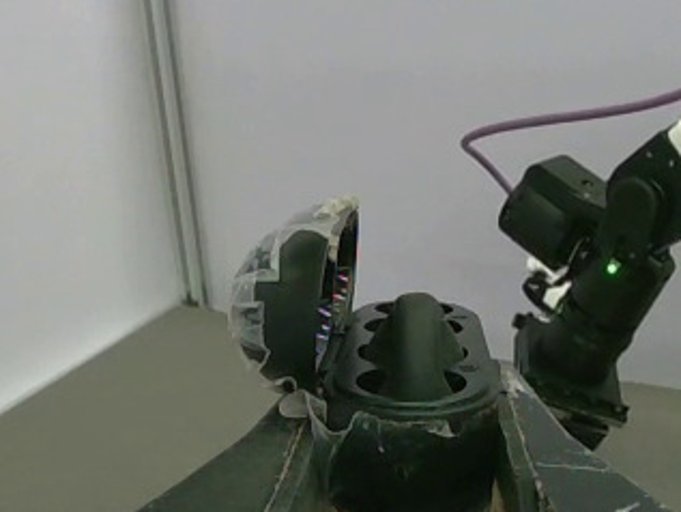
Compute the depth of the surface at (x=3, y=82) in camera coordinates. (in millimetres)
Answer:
~823 mm
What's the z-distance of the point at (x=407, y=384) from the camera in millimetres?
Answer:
~112 mm
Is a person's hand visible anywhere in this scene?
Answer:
No, there is no hand in view.
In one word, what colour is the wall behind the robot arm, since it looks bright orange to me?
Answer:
Grey
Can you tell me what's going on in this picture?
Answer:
A black case with its lid open sits between the gripper's fingers, with a black robot arm and a purplish cable off to the right in front of pale walls.
